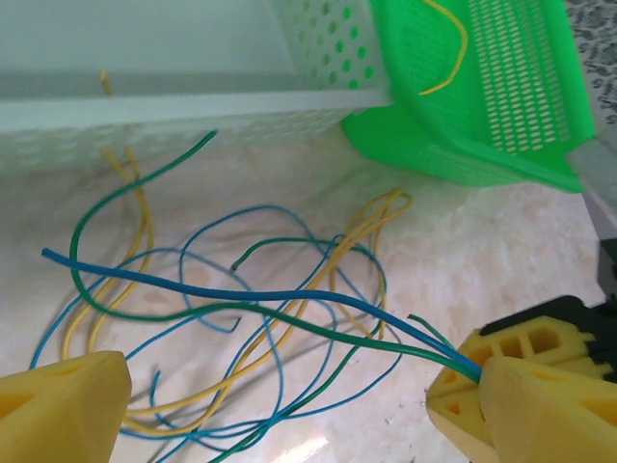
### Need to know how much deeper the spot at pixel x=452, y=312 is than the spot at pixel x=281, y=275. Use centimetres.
About 8.1 cm

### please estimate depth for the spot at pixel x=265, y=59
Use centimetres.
About 29.2 cm

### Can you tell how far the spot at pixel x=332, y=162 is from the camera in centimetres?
About 30.7 cm

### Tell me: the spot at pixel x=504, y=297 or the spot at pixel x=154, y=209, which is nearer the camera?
The spot at pixel x=154, y=209

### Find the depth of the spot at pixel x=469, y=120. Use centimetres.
About 41.9 cm

